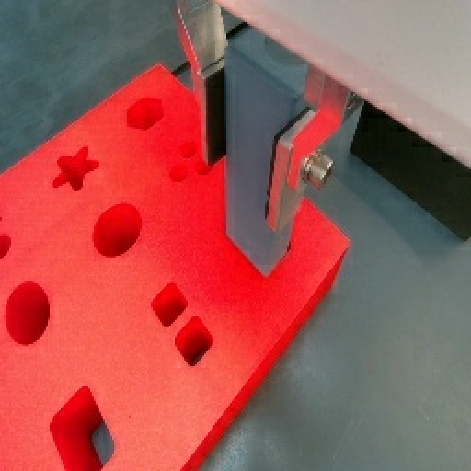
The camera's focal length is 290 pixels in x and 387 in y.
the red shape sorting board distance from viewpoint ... 184mm.
